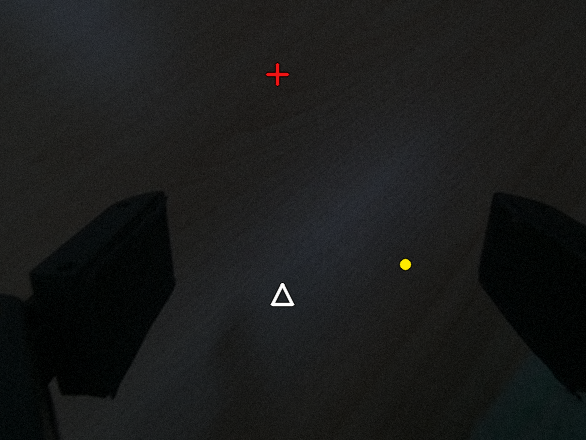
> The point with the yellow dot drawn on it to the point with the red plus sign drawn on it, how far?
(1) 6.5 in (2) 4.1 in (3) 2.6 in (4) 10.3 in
2
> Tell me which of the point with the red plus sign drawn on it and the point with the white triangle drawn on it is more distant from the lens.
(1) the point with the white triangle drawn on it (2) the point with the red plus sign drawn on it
2
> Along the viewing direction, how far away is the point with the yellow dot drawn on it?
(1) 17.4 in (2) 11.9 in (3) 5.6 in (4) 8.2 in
3
